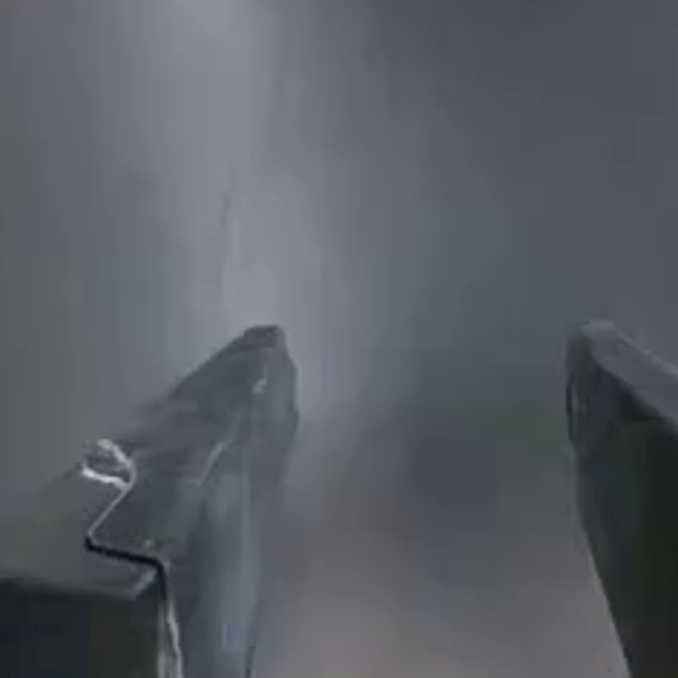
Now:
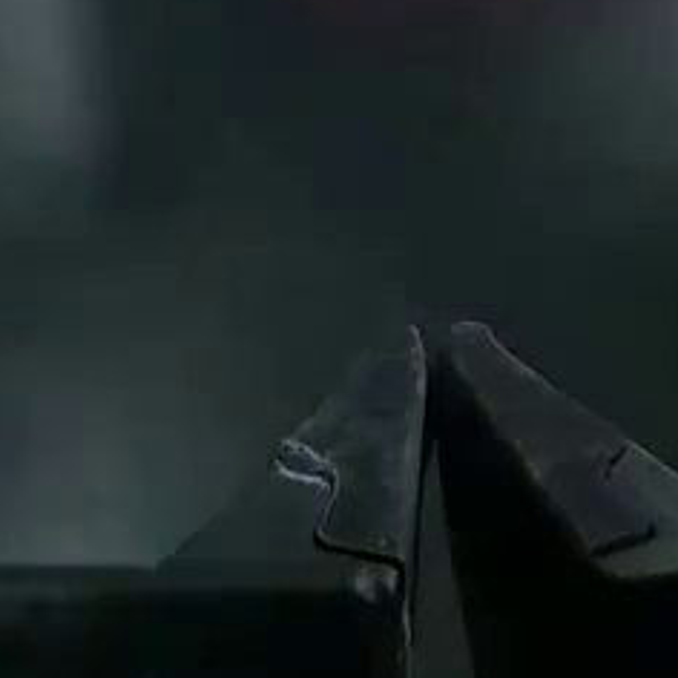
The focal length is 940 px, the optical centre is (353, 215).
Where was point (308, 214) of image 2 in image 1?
out of view
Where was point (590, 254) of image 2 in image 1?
out of view
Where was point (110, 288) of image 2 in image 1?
out of view
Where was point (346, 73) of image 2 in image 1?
out of view
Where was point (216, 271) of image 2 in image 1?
out of view
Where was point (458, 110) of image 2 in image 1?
out of view
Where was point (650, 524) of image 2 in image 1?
on the gripper
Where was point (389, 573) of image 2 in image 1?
on the gripper
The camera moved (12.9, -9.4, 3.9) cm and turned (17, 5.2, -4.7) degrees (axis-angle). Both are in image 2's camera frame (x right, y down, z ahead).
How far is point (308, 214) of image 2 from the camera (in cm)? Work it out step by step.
In image 1: out of view, so can't triangulate
Depth by eye ≈ 28.8 cm
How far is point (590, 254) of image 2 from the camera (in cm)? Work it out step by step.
In image 1: out of view, so can't triangulate
Depth by eye ≈ 28.6 cm
